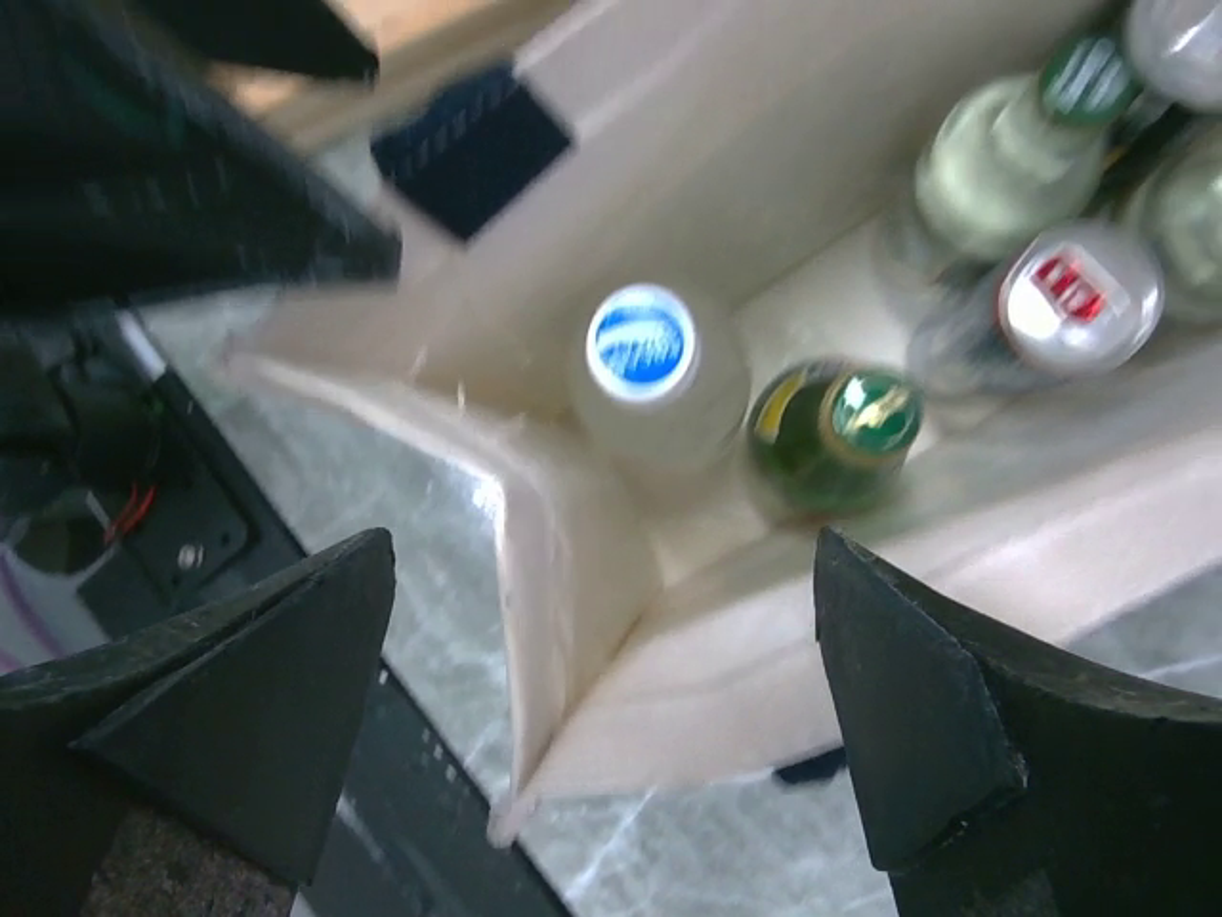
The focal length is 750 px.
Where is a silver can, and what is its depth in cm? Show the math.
Location: (1072, 306)
Edge pixels: (999, 270), (1080, 377)
Size in the image = sqrt((1080 - 999)**2 + (377 - 270)**2) = 134 px
True size ~ 4.7 cm
Distance = focal length * true size / size in the image = 750 * 4.7 / 134 = 26.3 cm
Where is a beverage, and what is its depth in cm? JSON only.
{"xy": [659, 381], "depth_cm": 20.2}
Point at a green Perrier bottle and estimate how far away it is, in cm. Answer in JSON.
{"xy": [833, 428], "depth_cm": 21.8}
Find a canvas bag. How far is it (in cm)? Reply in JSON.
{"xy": [745, 132], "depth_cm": 23.6}
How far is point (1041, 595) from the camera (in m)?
0.153
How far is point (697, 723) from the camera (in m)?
0.166
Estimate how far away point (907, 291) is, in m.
0.380
